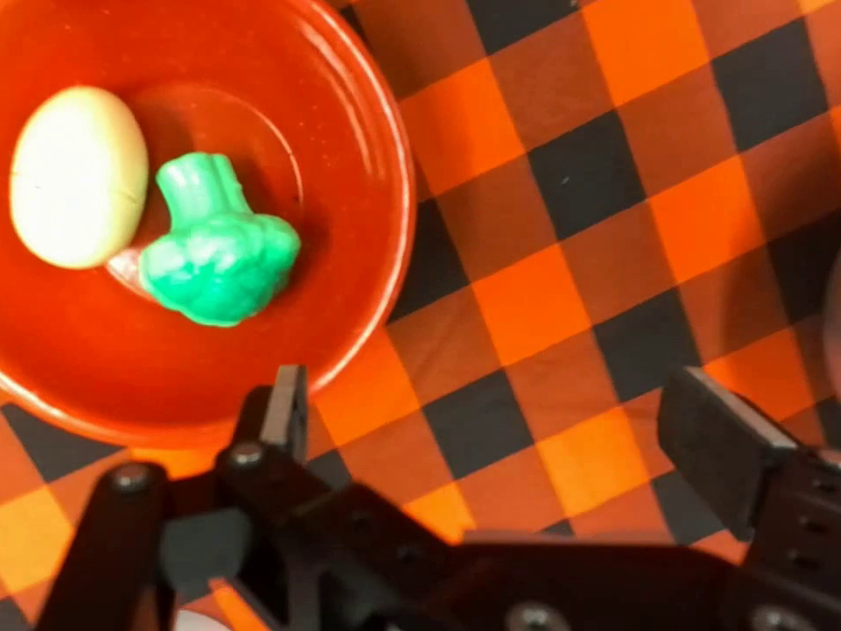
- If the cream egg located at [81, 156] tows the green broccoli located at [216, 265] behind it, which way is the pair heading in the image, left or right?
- left
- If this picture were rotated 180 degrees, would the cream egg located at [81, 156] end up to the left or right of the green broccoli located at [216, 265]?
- right
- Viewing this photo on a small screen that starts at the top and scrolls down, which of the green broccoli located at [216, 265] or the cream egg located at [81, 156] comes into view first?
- the cream egg
